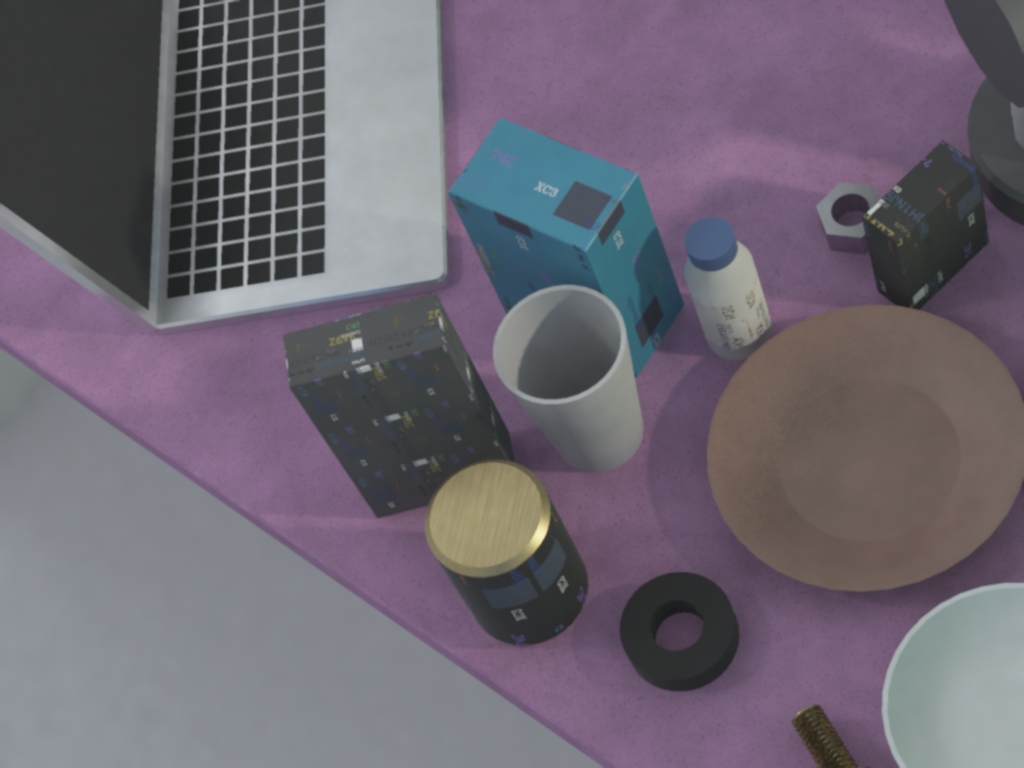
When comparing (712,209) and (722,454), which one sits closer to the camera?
(722,454)

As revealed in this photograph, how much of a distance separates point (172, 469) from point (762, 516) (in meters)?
1.326

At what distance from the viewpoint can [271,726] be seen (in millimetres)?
2459

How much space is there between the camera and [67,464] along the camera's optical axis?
2677 millimetres

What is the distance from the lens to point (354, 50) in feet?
5.488

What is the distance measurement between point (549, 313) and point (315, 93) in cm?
32.2

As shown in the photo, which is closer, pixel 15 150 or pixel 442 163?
pixel 15 150

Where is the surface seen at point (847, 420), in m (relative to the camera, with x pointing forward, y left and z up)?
(1.450, -0.204, -0.022)

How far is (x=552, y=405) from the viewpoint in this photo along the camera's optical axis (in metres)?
1.380

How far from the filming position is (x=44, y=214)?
1.519m

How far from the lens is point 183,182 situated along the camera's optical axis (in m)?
1.653

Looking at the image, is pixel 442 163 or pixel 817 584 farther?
pixel 442 163

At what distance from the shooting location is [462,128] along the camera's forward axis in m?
1.632

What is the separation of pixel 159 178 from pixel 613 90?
321 millimetres

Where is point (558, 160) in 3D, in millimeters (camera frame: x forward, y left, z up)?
(1410, -27, 132)

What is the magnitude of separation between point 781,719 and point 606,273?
0.279 m

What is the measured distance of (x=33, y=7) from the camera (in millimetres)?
1574
